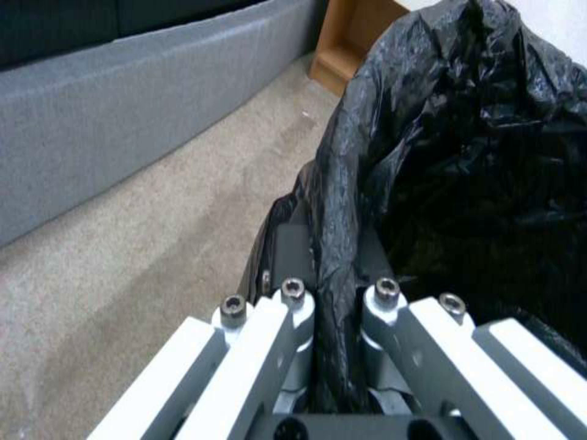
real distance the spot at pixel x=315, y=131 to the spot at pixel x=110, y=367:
0.659 meters
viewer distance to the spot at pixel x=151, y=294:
0.457 meters
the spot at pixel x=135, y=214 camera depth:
0.523 meters
